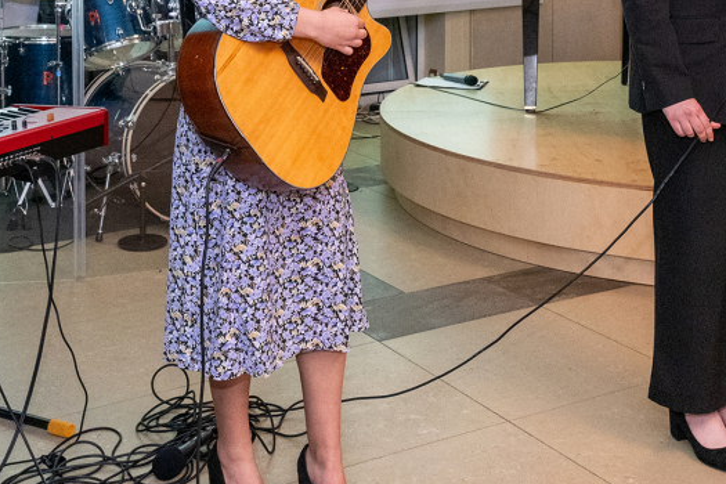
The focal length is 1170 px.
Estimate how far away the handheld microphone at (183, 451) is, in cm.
249.4
